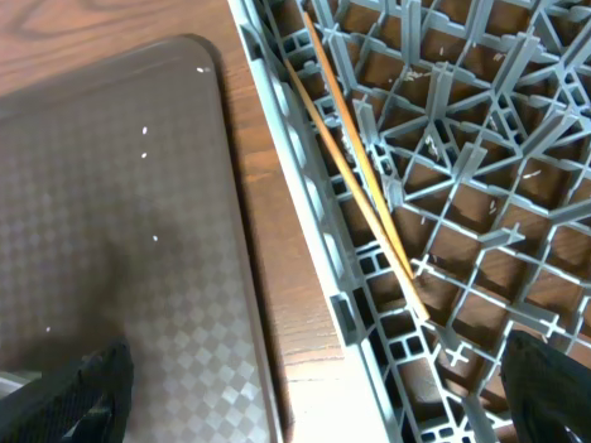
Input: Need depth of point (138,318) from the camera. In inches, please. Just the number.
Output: 14.9
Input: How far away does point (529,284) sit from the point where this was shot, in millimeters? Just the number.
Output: 280
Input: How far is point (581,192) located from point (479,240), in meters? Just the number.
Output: 0.081
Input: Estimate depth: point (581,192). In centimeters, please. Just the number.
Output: 28.4
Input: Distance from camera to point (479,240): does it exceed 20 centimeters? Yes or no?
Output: yes
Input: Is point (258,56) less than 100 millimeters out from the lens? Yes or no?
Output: no
